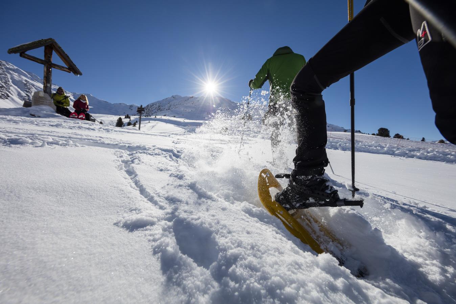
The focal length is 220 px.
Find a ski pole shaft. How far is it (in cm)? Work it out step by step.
Location: (245, 119)
Edge pixels: (239, 152), (251, 87)
Apparent span = sqrt((251 - 239)^2 + (152 - 87)^2) = 66 px
Real span: about 108.6 cm
Distance = focal length * real span / apparent span = 220 * 108.6 / 66 = 362.0 cm
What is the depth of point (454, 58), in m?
1.202
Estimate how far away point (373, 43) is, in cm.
146.2
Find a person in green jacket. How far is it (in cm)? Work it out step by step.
Location: (278, 87)
Edge pixels: (273, 158), (283, 46)
Apparent span = sqrt((283 - 273)^2 + (158 - 46)^2) = 112 px
Real span: about 153.8 cm
Distance = focal length * real span / apparent span = 220 * 153.8 / 112 = 302.1 cm
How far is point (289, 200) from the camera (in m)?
1.713
